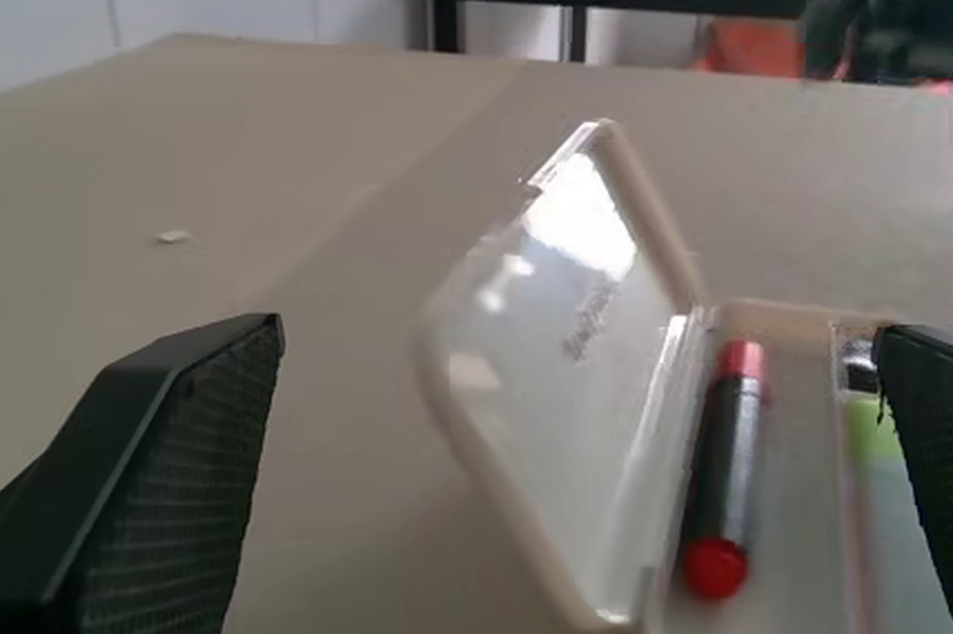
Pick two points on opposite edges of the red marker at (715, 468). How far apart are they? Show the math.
True size: about 1.8 cm
Endpoints: (694, 467), (754, 472)
Size in pixels = sqrt((754 - 694)^2 + (472 - 467)^2) = 60 px
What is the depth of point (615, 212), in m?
0.303
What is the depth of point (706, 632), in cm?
21.6
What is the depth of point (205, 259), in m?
0.432
